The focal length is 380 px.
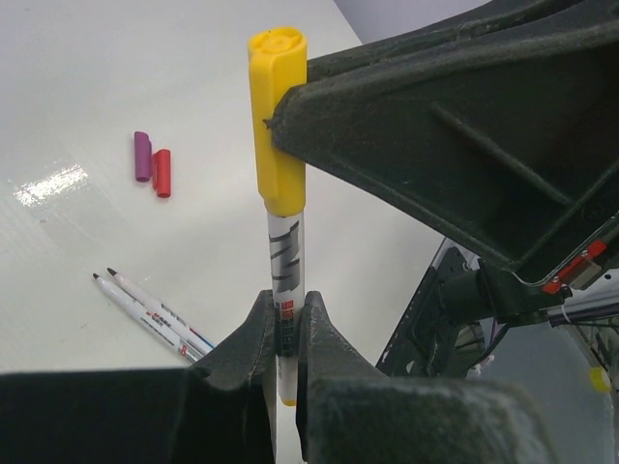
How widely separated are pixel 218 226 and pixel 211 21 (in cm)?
25.0

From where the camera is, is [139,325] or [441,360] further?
[441,360]

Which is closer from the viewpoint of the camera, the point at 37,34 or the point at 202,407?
the point at 202,407

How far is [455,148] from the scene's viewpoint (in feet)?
0.299

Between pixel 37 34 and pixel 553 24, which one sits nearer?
pixel 553 24

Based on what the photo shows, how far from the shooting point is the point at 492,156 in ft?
0.305

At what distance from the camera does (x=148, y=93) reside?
1.105 feet

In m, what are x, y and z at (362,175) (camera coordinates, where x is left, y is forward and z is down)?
(-0.011, 0.088, -0.014)

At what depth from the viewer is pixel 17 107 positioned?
26.4 centimetres

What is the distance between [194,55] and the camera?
38.7 centimetres

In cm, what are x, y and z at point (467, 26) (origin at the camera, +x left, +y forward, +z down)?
(-3.7, 9.1, -5.1)

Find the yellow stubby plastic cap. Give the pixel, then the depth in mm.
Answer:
[280,180], 88 mm

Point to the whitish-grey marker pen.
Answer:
(286, 256)

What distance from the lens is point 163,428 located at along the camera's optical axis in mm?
33

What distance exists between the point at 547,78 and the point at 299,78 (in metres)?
0.060

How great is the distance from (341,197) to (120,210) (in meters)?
0.255

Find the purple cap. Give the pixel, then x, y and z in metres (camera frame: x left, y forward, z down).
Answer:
(143,156), at (0.139, 0.304, -0.064)

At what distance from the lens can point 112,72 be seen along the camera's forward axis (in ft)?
1.052

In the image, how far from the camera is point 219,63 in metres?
0.406

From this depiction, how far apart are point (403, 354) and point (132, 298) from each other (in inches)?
11.80
